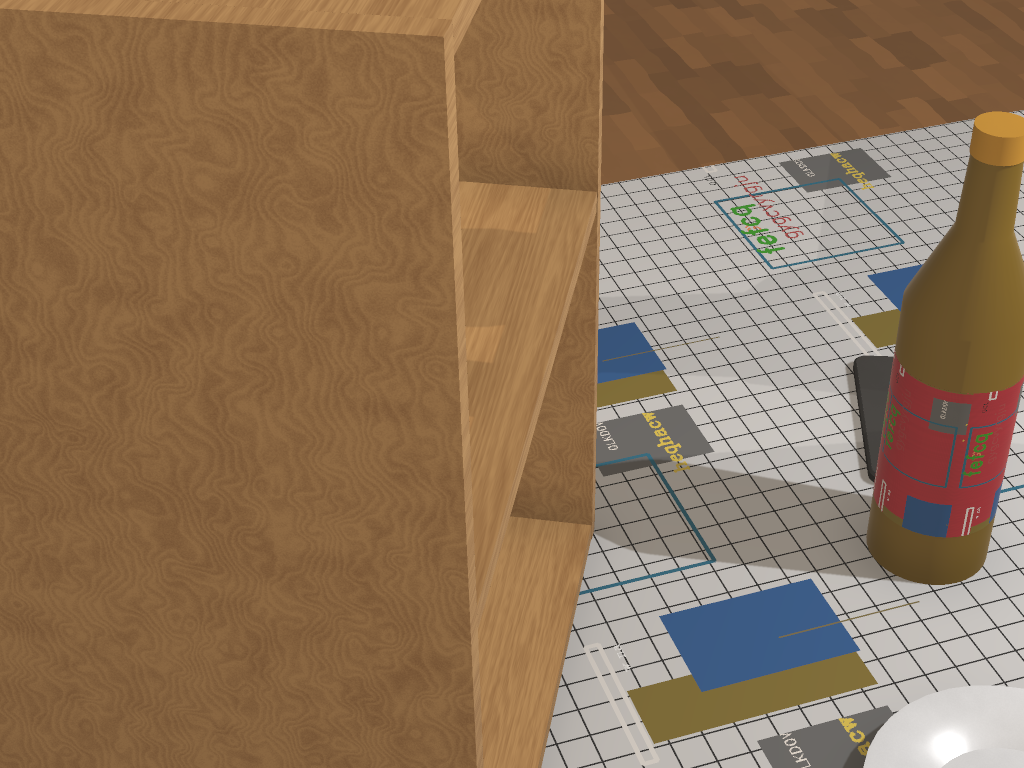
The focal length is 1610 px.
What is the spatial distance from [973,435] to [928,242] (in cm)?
43.1

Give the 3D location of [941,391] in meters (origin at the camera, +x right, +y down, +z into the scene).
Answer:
(0.246, 0.004, 0.921)

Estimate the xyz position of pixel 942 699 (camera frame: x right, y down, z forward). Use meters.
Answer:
(0.244, 0.179, 0.909)

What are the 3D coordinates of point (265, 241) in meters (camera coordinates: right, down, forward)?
(-0.081, -0.047, 0.527)

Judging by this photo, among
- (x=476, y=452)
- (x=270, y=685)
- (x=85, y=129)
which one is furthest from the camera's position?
(x=476, y=452)

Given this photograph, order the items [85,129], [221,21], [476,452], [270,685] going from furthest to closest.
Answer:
[476,452] → [270,685] → [85,129] → [221,21]

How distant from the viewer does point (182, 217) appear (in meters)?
0.528

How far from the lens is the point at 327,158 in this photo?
0.504m

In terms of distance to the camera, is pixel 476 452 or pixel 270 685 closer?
pixel 270 685

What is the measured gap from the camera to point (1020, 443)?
3.665 feet

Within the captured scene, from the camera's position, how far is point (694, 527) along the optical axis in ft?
3.454

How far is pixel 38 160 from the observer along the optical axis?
1.723 feet

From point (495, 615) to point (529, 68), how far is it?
1.086ft

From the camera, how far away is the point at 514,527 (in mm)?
1037

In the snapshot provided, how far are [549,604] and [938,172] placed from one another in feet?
2.150

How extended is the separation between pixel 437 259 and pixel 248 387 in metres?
0.093

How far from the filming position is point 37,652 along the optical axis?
0.674 meters

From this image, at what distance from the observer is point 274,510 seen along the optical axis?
59.9 centimetres

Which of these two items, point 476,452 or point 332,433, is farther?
point 476,452

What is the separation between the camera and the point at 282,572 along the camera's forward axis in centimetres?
61.8

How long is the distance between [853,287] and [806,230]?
0.092m

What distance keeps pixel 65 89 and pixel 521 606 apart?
54.5 cm
